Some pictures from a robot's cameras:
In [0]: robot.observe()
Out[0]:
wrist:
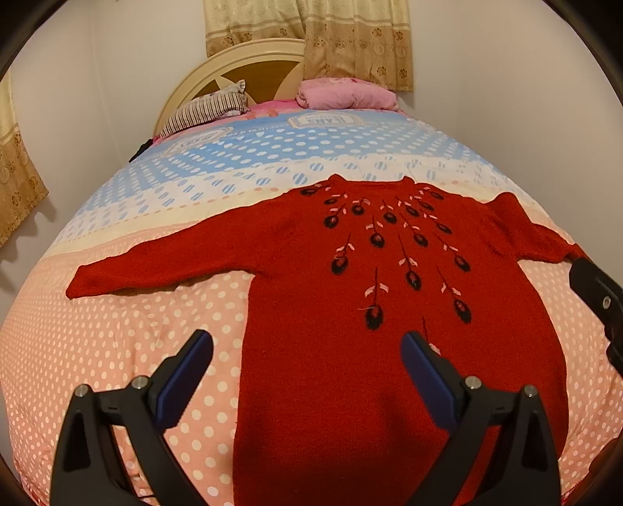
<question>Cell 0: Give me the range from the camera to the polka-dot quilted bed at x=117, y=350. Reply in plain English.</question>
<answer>The camera sees the polka-dot quilted bed at x=117, y=350 at a depth of 216 millimetres.</answer>
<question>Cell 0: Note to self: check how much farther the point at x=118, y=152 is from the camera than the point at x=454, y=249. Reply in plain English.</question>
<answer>The depth of the point at x=118, y=152 minus the depth of the point at x=454, y=249 comes out to 1191 millimetres.</answer>
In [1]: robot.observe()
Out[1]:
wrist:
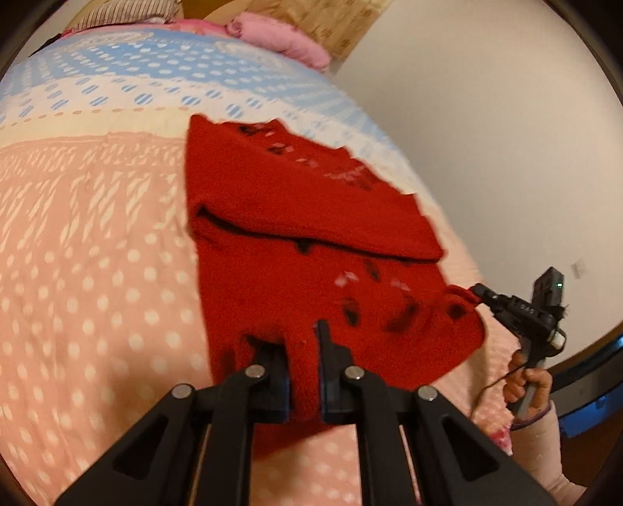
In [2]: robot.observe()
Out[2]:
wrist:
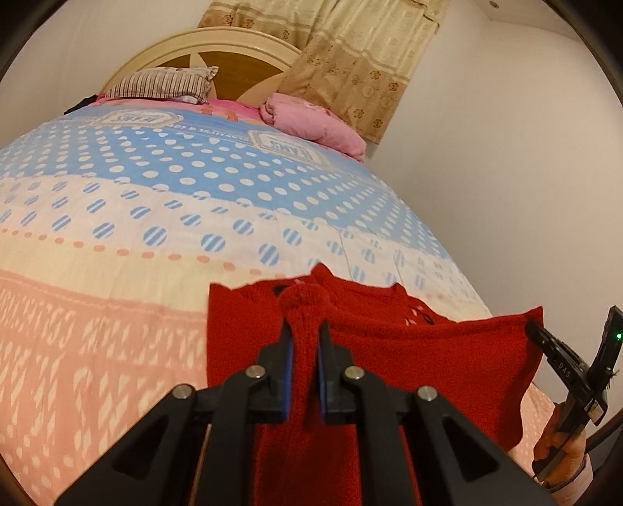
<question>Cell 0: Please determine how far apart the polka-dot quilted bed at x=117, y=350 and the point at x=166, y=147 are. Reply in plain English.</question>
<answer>The Euclidean distance from the polka-dot quilted bed at x=117, y=350 to the point at x=166, y=147 measures 1125 millimetres.</answer>
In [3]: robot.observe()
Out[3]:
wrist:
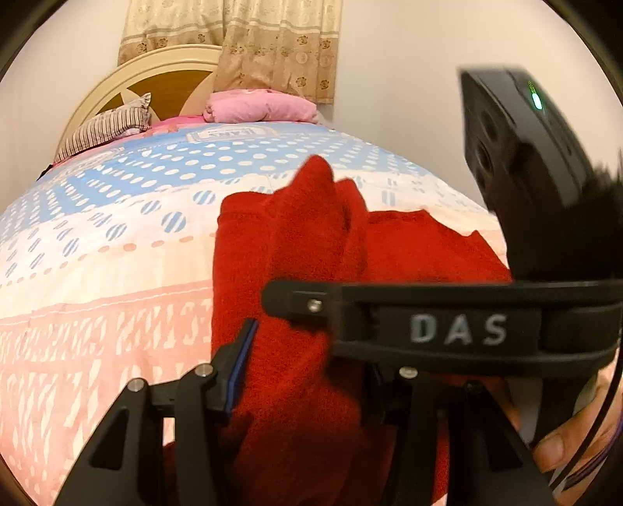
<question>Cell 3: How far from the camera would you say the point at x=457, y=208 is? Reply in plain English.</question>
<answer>The point at x=457, y=208 lies at roughly 369 millimetres from the camera.</answer>
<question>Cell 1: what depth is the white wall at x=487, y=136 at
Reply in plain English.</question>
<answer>By my estimate, the white wall at x=487, y=136 is 998 millimetres from the camera.</answer>
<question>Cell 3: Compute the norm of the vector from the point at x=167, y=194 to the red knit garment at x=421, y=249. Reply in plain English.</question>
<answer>The vector from the point at x=167, y=194 to the red knit garment at x=421, y=249 has a length of 327 millimetres.</answer>
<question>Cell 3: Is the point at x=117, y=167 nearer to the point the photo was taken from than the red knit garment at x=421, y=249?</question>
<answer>No</answer>
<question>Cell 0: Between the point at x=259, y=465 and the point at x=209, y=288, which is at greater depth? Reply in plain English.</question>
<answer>Looking at the point at x=259, y=465 and the point at x=209, y=288, the one further back is the point at x=209, y=288.</answer>
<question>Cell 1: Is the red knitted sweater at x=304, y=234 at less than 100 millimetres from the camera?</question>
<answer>No</answer>
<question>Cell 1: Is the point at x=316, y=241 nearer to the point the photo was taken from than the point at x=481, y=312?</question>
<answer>Yes</answer>
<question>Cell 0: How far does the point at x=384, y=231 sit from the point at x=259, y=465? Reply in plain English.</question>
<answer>A string stretched from the point at x=259, y=465 to the point at x=384, y=231 would measure 313 millimetres.</answer>
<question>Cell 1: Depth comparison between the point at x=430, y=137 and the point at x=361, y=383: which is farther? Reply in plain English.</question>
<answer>Seen from the camera, of the point at x=430, y=137 and the point at x=361, y=383 the further one is the point at x=430, y=137.</answer>
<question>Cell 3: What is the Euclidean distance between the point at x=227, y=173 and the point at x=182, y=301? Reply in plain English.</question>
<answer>The vector from the point at x=227, y=173 to the point at x=182, y=301 has a length of 287 millimetres.</answer>
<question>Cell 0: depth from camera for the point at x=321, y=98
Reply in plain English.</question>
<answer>The point at x=321, y=98 appears at a camera distance of 1050 millimetres.</answer>
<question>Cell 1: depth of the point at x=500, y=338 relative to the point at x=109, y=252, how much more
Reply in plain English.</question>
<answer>The extra depth of the point at x=500, y=338 over the point at x=109, y=252 is 279 millimetres.</answer>
